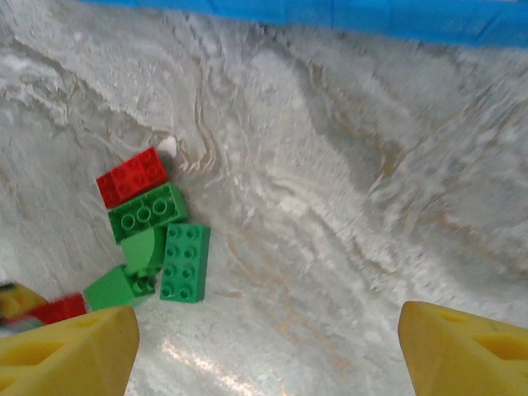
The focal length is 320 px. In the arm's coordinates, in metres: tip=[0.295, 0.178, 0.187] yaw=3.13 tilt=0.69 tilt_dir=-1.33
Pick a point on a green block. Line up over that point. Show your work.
Green block: at (184, 272)
Where the gripper would land: (311, 287)
Error right in the picture ≈ -0.100 m
Error up in the picture ≈ 0.014 m
Picture right, in the arm's axes = (cos(yaw), sin(yaw)) = (cos(3.13), sin(3.13)) = (-1.000, 0.012)
Picture up, in the arm's axes = (-sin(yaw), cos(yaw)) = (-0.012, -1.000)
Move = error right × picture right + error up × picture up = -0.100 × (-1.000, 0.012) + 0.014 × (-0.012, -1.000) = (0.100, -0.015) m
Goal = tip + move = (0.295, 0.178) + (0.100, -0.015) = (0.395, 0.163) m
Distance to move = √(0.100² + (-0.015)²) = 0.101 m
Lined up to begin with (within 0.02 m)? 0.101 ≥ 0.02, so no
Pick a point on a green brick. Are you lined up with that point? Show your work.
Green brick: at (114, 289)
Where the gripper would land: (311, 287)
Error right in the picture ≈ -0.157 m
Error up in the picture ≈ 0.001 m
Picture right, in the arm's axes = (cos(yaw), sin(yaw)) = (cos(3.13), sin(3.13)) = (-1.000, 0.012)
Picture up, in the arm's axes = (-sin(yaw), cos(yaw)) = (-0.012, -1.000)
Move = error right × picture right + error up × picture up = -0.157 × (-1.000, 0.012) + 0.001 × (-0.012, -1.000) = (0.157, -0.003) m
Goal = tip + move = (0.295, 0.178) + (0.157, -0.003) = (0.452, 0.175) m
Distance to move = √(0.157² + (-0.003)²) = 0.157 m
Lined up (within 0.02 m)? 0.157 ≥ 0.02, so no
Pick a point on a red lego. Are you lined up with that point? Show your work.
Red lego: at (140, 173)
Where the gripper would land: (311, 287)
Error right in the picture ≈ -0.144 m
Error up in the picture ≈ 0.100 m
Picture right, in the arm's axes = (cos(yaw), sin(yaw)) = (cos(3.13), sin(3.13)) = (-1.000, 0.012)
Picture up, in the arm's axes = (-sin(yaw), cos(yaw)) = (-0.012, -1.000)
Move = error right × picture right + error up × picture up = -0.144 × (-1.000, 0.012) + 0.100 × (-0.012, -1.000) = (0.143, -0.102) m
Goal = tip + move = (0.295, 0.178) + (0.143, -0.102) = (0.438, 0.076) m
Distance to move = √(0.143² + (-0.102)²) = 0.176 m
Lined up (within 0.02 m)? 0.176 ≥ 0.02, so no
